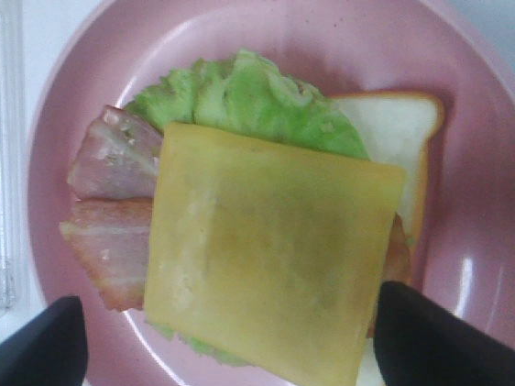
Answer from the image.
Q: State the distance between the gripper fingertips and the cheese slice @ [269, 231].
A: 43 mm
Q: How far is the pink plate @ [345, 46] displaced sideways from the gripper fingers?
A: right by 45 mm
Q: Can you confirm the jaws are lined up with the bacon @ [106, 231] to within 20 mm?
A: no
